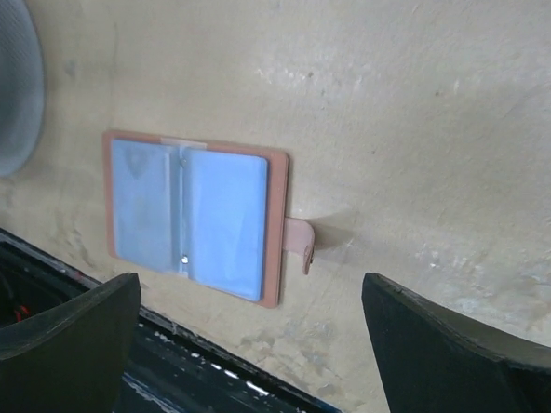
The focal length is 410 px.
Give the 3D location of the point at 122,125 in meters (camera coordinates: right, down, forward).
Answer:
(-0.118, -0.063, 0.305)

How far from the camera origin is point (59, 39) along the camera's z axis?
31.8cm

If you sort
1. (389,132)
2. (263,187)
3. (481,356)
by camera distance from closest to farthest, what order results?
(481,356) → (389,132) → (263,187)

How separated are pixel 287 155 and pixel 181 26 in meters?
0.112

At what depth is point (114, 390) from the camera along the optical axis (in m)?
0.119

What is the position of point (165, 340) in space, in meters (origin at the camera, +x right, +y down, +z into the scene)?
(-0.092, 0.111, 0.327)

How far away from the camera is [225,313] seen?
11.64 inches

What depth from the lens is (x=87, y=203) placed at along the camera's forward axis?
13.47 inches

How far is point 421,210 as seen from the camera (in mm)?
219

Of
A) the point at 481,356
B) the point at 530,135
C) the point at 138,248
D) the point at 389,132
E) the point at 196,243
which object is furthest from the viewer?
the point at 138,248

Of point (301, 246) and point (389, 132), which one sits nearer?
point (389, 132)

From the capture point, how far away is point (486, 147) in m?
0.199

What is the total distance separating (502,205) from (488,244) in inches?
0.82

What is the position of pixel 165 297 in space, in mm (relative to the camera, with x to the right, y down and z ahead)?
(-90, 74, 322)

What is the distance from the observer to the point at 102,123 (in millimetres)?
314

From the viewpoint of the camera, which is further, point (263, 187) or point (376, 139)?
point (263, 187)

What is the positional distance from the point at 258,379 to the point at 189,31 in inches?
9.74

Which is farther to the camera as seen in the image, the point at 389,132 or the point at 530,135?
the point at 389,132

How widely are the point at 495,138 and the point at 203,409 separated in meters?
0.285

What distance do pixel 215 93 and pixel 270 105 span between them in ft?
0.135

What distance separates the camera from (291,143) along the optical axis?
9.65 inches

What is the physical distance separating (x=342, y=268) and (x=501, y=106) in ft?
0.387

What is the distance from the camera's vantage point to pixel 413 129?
21.2 centimetres
